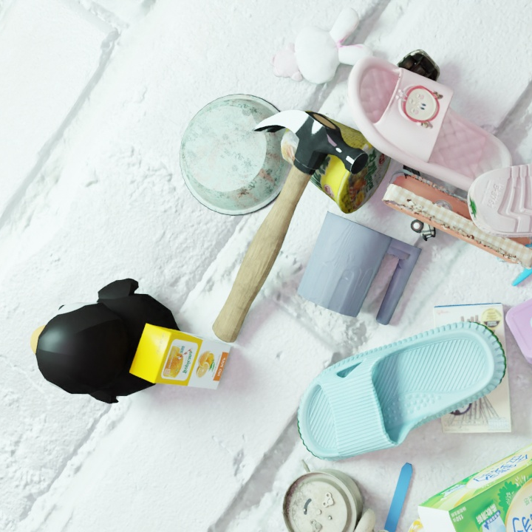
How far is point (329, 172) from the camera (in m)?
0.755
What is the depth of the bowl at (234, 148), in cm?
85.6
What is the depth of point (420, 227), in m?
0.789
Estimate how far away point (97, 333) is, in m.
0.733
